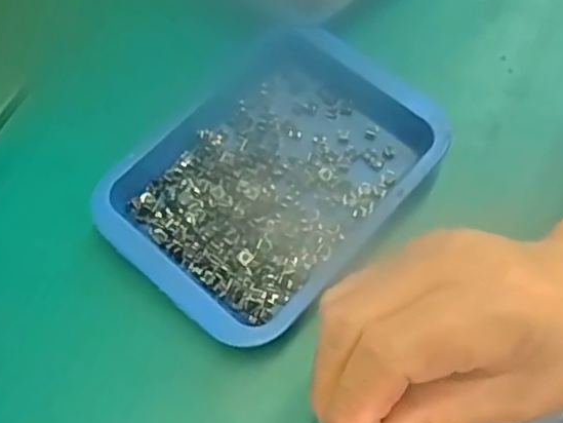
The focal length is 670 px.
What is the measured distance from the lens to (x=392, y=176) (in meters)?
0.339

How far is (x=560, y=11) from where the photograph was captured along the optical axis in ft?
1.248

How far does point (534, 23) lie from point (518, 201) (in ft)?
0.367

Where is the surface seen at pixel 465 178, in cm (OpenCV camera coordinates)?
(9.6, -1.7, 34.9)

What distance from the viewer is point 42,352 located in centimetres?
35.4

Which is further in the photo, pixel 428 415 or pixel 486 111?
pixel 486 111

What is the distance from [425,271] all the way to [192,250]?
0.479 feet

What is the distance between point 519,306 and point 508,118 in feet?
0.638

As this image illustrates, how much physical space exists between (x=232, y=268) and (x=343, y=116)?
103 mm

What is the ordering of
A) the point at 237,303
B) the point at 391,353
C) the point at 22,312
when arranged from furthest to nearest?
the point at 22,312
the point at 237,303
the point at 391,353

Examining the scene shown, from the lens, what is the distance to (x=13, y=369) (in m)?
0.346

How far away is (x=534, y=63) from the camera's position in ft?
1.207

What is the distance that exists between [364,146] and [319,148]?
24 mm

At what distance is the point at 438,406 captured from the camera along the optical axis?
20.2cm

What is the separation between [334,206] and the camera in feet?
1.088

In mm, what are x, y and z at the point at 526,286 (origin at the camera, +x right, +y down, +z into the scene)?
(71, 22, 192)

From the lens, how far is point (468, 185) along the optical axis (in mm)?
348

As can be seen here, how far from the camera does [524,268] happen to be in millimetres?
200

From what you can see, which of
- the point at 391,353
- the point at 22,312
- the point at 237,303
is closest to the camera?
the point at 391,353

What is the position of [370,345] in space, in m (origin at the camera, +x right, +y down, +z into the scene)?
(0.025, 0.038, 0.187)

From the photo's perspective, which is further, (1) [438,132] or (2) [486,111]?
(2) [486,111]

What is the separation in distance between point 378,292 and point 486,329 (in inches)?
1.33

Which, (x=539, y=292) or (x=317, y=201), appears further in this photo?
(x=317, y=201)
